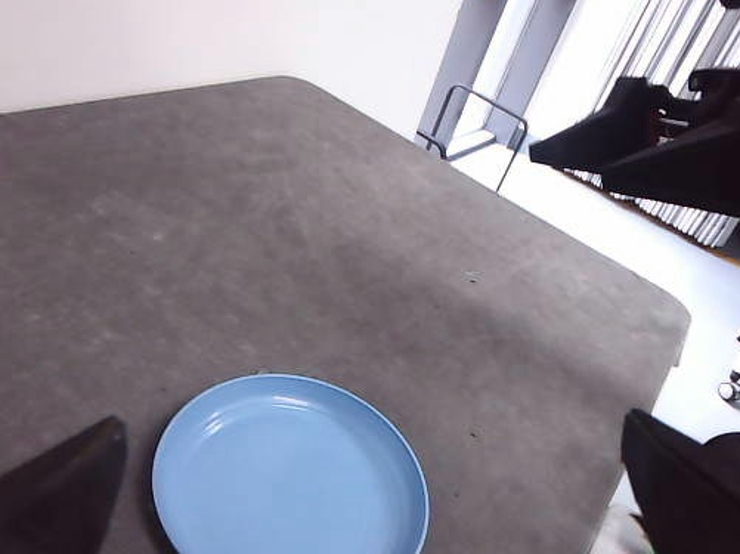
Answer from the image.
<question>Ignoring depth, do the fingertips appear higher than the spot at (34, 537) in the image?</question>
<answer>Yes.</answer>
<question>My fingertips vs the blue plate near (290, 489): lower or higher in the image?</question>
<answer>In the image, the fingertips appear higher than the blue plate near (290, 489).</answer>
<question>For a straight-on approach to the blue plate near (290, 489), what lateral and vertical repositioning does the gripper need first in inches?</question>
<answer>Move the gripper 2.6 in left and 9.9 in down.</answer>
